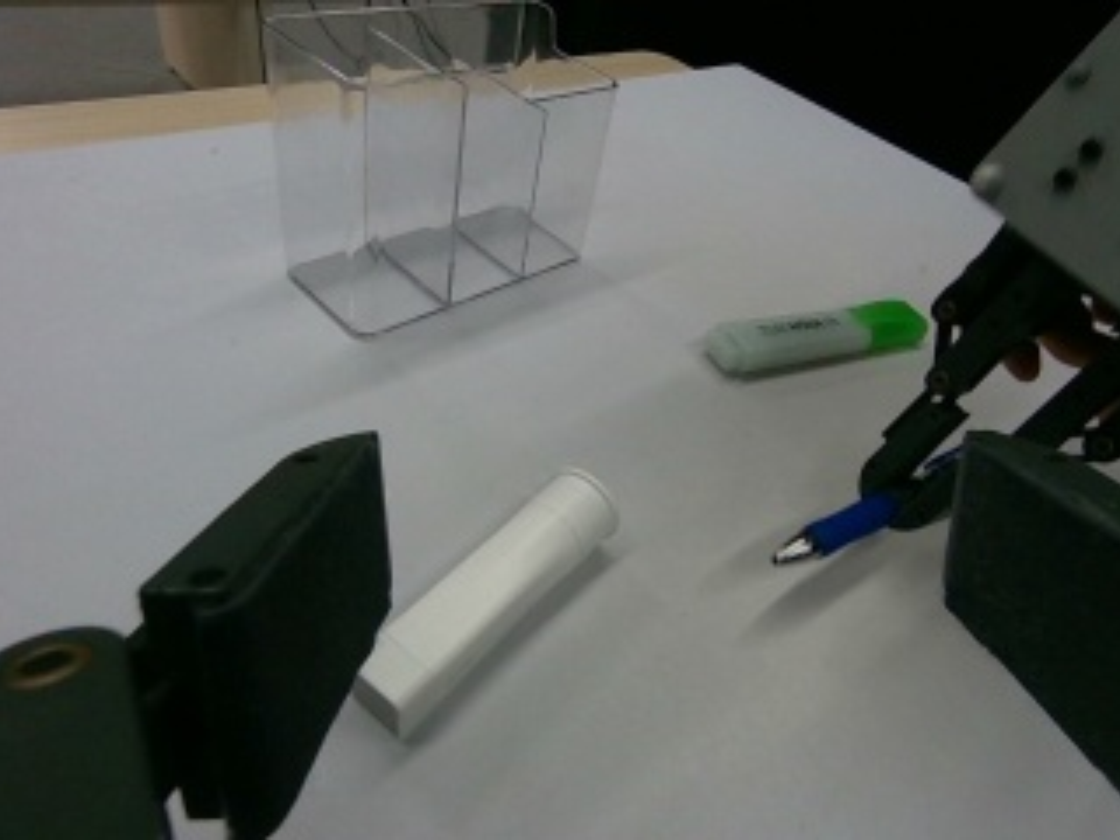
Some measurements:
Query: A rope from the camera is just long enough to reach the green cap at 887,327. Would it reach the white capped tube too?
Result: yes
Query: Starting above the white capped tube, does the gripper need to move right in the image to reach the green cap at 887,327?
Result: yes
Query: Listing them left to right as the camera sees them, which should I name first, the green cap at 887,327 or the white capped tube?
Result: the white capped tube
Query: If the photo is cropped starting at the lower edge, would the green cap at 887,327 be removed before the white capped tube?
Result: no
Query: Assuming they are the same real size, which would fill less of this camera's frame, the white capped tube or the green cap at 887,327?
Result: the green cap
